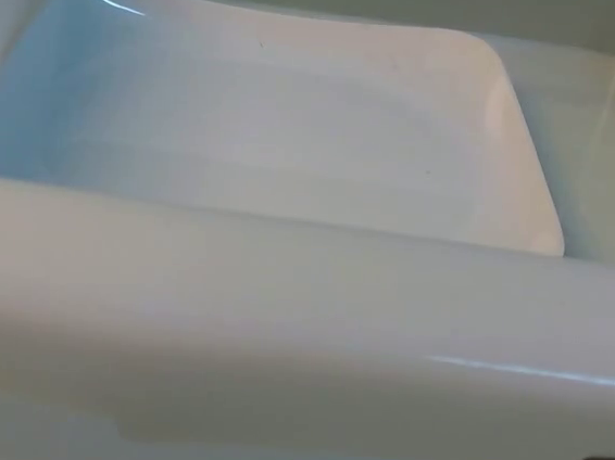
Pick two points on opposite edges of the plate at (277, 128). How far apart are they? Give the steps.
Physical span: about 24.9 cm
Edge pixels: (0, 70), (534, 151)
Span in the image = sqrt((534 - 0)^2 + (151 - 70)^2) = 540 px
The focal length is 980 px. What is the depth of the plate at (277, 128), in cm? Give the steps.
Distance from the camera = focal length * physical span / span in the image = 980 * 24.9 / 540 = 45.2 cm
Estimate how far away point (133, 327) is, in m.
0.126
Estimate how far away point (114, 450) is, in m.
0.164
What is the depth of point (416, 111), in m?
0.494
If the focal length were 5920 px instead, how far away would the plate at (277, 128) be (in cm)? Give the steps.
Distance from the camera = focal length * physical span / span in the image = 5920 * 24.9 / 540 = 273.0 cm
